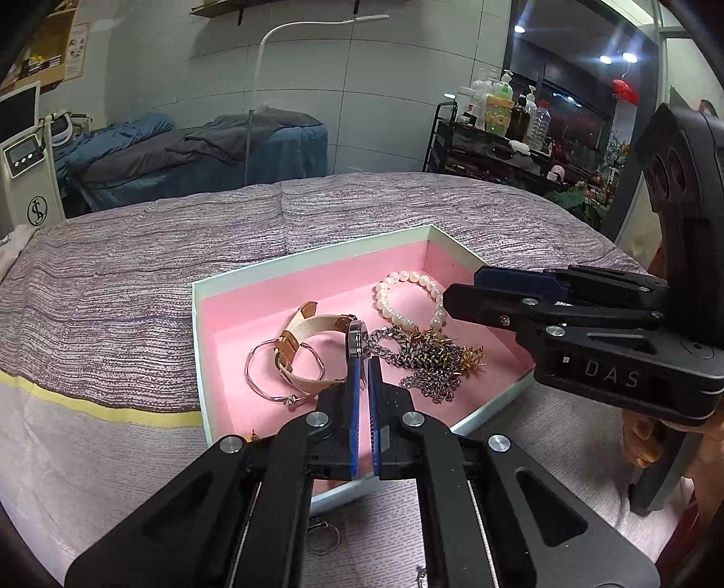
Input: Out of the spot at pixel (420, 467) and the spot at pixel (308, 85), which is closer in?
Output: the spot at pixel (420, 467)
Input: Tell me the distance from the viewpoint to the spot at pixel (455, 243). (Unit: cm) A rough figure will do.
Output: 21cm
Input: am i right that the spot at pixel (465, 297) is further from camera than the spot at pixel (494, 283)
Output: nope
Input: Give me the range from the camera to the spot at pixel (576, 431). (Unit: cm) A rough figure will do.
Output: 13cm
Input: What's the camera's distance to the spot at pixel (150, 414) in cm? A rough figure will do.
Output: 13cm
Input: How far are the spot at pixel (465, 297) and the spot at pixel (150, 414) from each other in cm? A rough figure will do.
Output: 20cm
